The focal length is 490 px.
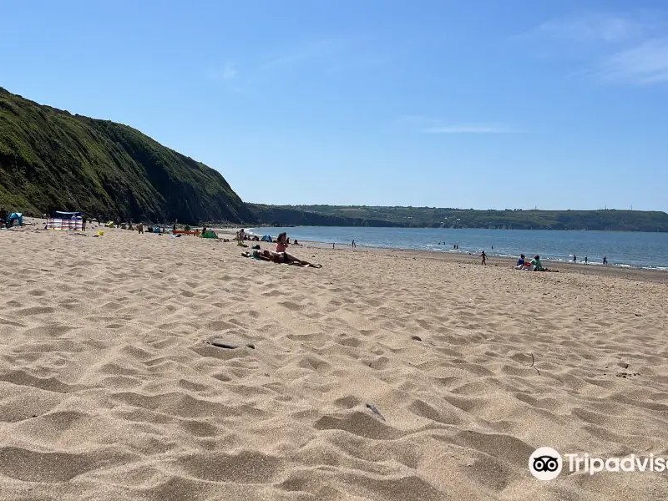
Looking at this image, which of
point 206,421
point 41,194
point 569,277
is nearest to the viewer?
point 206,421

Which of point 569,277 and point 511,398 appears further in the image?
point 569,277

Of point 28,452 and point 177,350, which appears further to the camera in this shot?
point 177,350

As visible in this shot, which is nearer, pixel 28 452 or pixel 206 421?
pixel 28 452

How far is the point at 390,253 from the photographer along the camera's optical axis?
42.4 m

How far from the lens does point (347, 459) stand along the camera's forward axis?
8.13 feet

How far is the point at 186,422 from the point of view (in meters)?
2.80

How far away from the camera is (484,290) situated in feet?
37.2

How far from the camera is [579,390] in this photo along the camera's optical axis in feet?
13.5

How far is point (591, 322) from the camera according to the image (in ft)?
25.3

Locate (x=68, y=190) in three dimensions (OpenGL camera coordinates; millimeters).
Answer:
(-32683, 7352, -61085)

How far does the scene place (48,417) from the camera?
2.65 meters

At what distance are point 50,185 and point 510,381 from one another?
63.3 metres

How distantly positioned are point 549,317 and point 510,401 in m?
4.95

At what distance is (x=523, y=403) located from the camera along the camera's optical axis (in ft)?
11.3

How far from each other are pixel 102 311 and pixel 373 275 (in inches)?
340

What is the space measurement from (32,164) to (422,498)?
2539 inches

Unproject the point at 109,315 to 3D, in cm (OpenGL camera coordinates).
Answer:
(-233, -68, -515)

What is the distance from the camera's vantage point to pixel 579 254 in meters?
60.9

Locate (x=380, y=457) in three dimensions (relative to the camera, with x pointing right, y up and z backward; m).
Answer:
(0.24, -1.07, -2.55)

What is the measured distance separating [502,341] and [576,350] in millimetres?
870

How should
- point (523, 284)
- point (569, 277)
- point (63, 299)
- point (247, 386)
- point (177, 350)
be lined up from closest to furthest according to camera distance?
point (247, 386), point (177, 350), point (63, 299), point (523, 284), point (569, 277)

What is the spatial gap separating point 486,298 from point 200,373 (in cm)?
720
